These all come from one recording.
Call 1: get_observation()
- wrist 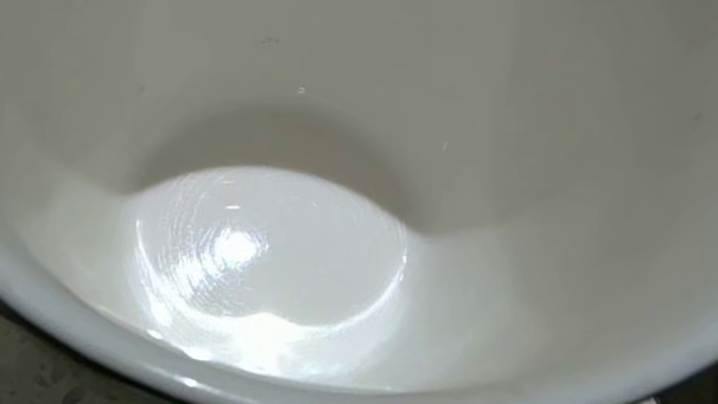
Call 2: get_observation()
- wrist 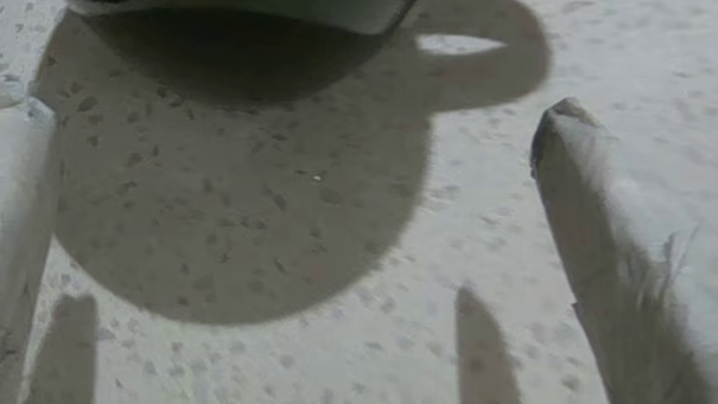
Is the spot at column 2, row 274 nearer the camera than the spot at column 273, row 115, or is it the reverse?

I'd say the spot at column 2, row 274.

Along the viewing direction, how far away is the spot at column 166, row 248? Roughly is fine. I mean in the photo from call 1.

Depth: 13 cm.

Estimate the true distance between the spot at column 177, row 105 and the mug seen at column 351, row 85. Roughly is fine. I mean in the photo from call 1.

approx 3 cm

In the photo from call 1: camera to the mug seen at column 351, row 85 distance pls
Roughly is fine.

The depth is 14 cm.

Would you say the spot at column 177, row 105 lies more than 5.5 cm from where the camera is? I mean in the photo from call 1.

Yep

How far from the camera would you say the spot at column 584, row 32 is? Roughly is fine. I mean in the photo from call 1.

11 cm or so.

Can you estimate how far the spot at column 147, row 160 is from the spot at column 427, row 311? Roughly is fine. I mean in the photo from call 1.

Around 5 cm, point to point.

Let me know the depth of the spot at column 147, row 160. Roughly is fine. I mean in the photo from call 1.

I'd say 13 cm.

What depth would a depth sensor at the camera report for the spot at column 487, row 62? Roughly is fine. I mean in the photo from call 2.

About 19 cm.

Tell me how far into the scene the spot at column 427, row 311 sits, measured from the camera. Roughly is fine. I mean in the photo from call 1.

Close to 13 cm.

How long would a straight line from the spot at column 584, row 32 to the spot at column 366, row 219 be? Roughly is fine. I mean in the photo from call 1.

5 cm or so.

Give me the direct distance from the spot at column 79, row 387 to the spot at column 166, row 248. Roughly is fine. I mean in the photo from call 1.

roughly 3 cm

